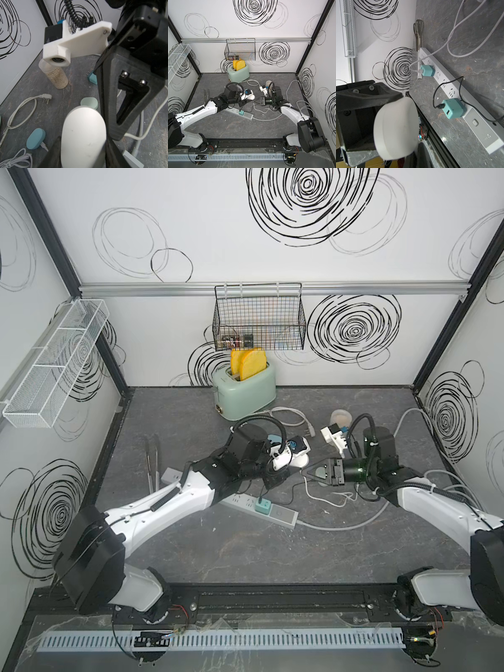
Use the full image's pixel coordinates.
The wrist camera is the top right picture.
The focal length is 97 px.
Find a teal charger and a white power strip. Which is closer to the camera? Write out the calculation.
Teal charger: pixel (453, 109), depth ≈ 25.3 cm
White power strip: pixel (477, 122), depth ≈ 21.9 cm
Depths: 21.9 < 25.3
Answer: white power strip
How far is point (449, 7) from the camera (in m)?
0.34
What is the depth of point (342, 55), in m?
0.59
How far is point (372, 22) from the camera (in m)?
0.61
